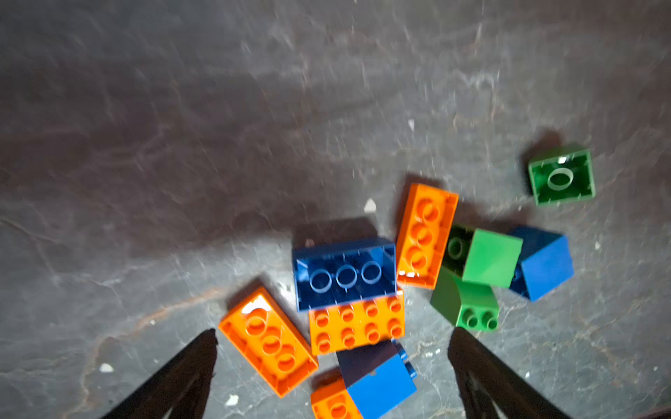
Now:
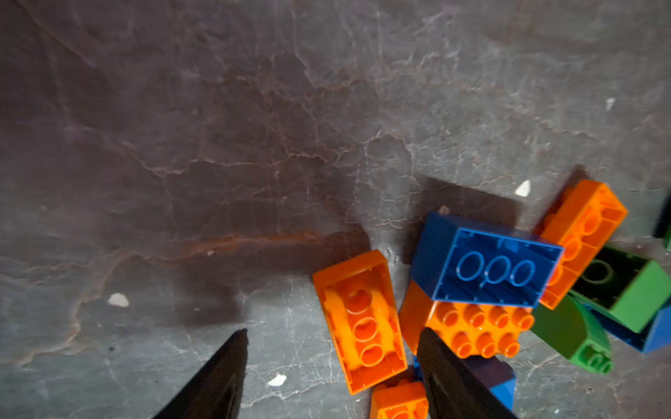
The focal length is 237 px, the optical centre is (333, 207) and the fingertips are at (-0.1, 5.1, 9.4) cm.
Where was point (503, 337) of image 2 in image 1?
[388, 323]
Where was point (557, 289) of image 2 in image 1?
[434, 270]
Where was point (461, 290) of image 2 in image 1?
[326, 298]
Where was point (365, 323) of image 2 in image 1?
[269, 341]
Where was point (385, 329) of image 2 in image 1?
[291, 341]
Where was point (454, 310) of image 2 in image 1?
[323, 315]
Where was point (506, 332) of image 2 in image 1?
[390, 318]
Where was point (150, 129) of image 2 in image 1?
[96, 262]
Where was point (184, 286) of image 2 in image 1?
[143, 348]
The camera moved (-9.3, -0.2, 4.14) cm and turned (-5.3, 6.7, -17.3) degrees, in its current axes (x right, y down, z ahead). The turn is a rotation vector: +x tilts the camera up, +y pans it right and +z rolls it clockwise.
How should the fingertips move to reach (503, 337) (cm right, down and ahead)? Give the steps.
Match in image 1: (388, 323)
Lens distortion: small
Without the rotation = (388, 323) rotated by (5.3, -6.7, 17.3) degrees = (327, 302)
Shift in x = 327 - 503 = -176 px
Pixels from centre = 327 - 333 = -6 px
Depth = (focal length * move right - pixels from centre * move ahead) / shift = (237 * (-9.3) - (-6) * 4.14) / (-176) = (-2204.1 - (-24.84)) / (-176) = -2179.26 / (-176) = 12.4 cm
Right of the camera ~ 9.0 cm
Down from the camera ~ 6.4 cm
From the fingertips = (right, down, depth) - fingertips = (9.0, 6.4, 12.4) - (-0.1, 5.1, 9.4) = (9.1, 1.3, 3.0) cm
Between the fingers? no
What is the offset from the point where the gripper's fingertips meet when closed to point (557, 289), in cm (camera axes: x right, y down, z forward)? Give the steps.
Match in image 1: (434, 270)
Lens distortion: small
Without the rotation = (434, 270) rotated by (5.3, -6.7, 17.3) degrees = (383, 267)
Shift in x = 383 - 557 = -174 px
Pixels from centre = 383 - 333 = 50 px
Depth = (focal length * move right - pixels from centre * move ahead) / shift = (237 * (-9.3) - 50 * 4.14) / (-174) = (-2204.1 - 207) / (-174) = -2411.1 / (-174) = 13.9 cm
Right of the camera ~ 13.3 cm
Down from the camera ~ 4.5 cm
From the fingertips = (right, down, depth) - fingertips = (13.3, 4.5, 13.9) - (-0.1, 5.1, 9.4) = (13.4, -0.6, 4.5) cm
Between the fingers? no
